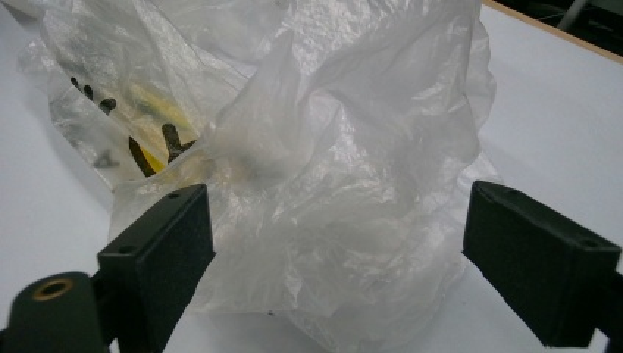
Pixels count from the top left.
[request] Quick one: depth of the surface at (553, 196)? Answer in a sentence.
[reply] Measured from the camera, the surface at (553, 196) is 19.9 centimetres away.
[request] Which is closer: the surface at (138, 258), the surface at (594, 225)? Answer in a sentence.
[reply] Comparing how far the surface at (138, 258) and the surface at (594, 225) are from the camera, the nearer is the surface at (138, 258).
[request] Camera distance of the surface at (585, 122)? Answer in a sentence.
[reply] The picture puts the surface at (585, 122) at a depth of 23.8 centimetres.
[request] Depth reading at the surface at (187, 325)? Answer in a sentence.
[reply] Measured from the camera, the surface at (187, 325) is 14.8 centimetres away.
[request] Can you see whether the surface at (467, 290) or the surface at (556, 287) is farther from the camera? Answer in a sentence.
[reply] Of the pair the surface at (467, 290) and the surface at (556, 287), the one farther out is the surface at (467, 290).
